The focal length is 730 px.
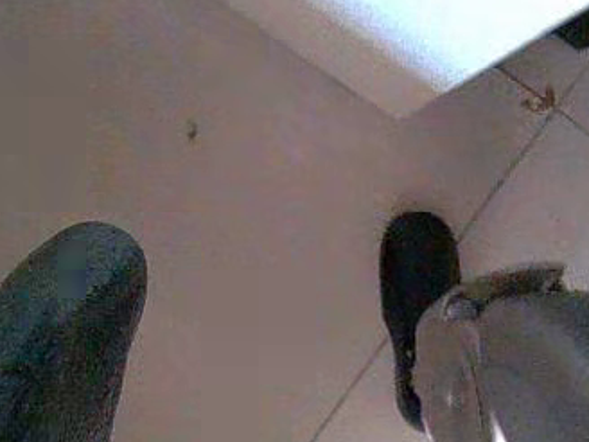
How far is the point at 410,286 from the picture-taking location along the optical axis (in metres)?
0.617

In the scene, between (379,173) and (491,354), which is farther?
(379,173)

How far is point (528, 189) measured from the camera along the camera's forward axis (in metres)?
0.619

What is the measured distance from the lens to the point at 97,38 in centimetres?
62.6

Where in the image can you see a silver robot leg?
(552,439)

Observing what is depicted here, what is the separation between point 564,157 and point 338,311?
0.762 feet

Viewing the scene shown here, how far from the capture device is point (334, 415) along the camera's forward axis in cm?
63.3

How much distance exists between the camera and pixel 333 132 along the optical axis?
0.613m

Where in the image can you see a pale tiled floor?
(103, 135)

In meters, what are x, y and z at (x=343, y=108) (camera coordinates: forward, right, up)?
(0.611, 0.041, 0.093)

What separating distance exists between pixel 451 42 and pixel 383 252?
0.340m

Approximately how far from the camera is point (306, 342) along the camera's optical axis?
2.060 feet

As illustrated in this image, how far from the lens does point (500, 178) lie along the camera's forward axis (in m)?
0.619

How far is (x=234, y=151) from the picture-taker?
62.1 cm

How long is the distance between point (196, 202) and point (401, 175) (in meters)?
0.175

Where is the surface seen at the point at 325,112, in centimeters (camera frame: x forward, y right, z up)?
(61.2, 2.7, 9.0)

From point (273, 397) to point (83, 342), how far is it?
1.877 ft

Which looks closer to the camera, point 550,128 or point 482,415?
point 482,415
